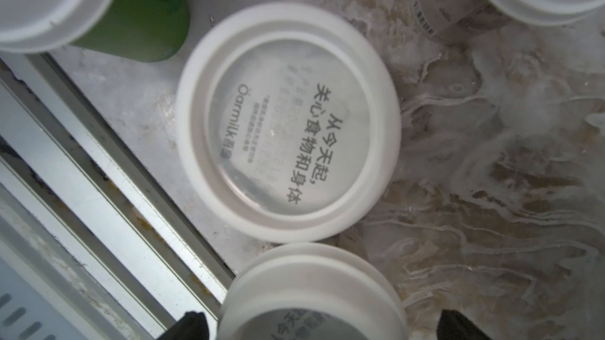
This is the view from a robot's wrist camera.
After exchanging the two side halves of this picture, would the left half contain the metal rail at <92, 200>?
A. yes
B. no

B

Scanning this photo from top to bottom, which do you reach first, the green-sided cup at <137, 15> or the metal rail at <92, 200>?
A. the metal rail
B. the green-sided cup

B

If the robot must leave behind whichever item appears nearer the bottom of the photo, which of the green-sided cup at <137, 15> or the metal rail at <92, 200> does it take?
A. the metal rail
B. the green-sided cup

B

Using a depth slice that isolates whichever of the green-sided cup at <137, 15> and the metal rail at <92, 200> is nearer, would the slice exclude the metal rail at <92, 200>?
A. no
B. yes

B

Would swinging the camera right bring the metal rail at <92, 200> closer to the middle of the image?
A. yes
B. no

B

